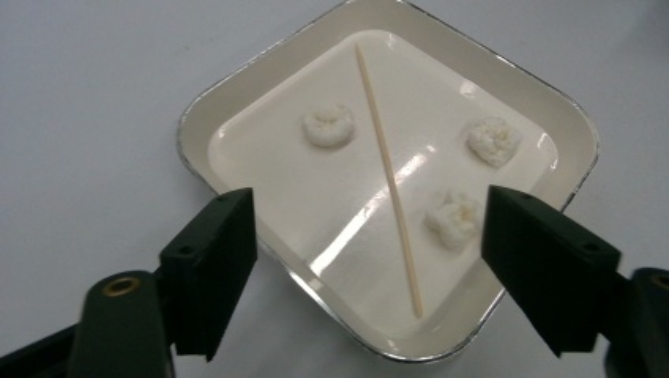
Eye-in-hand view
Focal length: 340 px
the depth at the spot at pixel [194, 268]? About 0.062 m
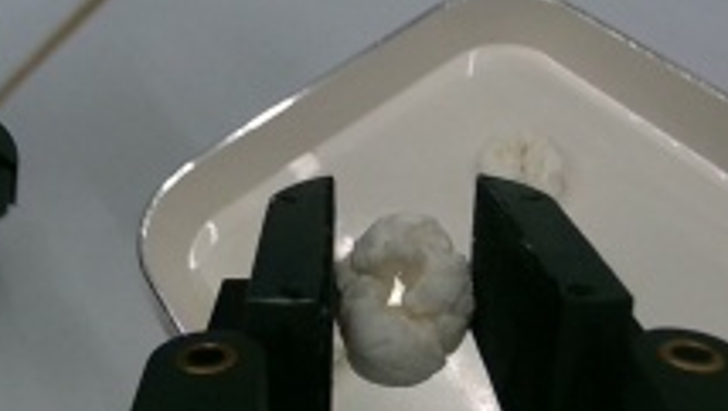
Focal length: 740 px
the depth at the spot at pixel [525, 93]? About 0.231 m
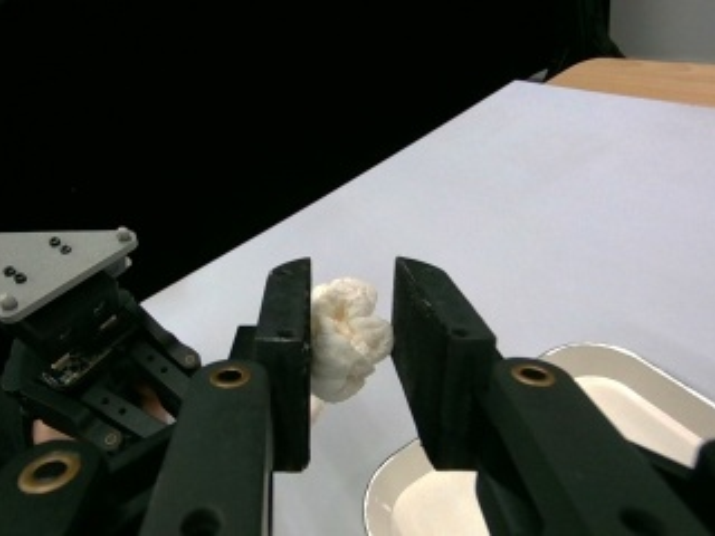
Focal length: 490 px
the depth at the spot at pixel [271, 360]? About 0.074 m
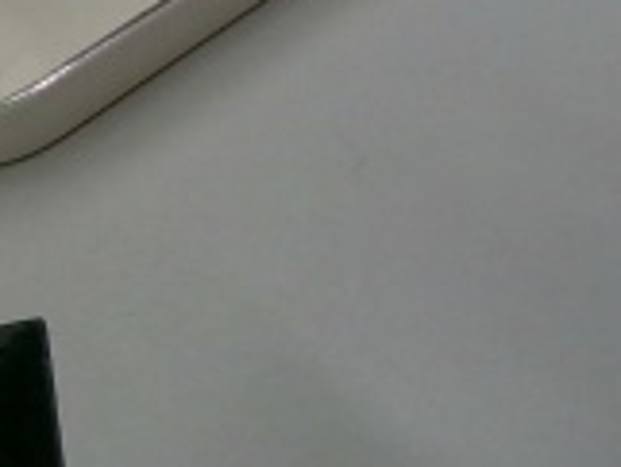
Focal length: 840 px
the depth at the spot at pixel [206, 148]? About 0.173 m
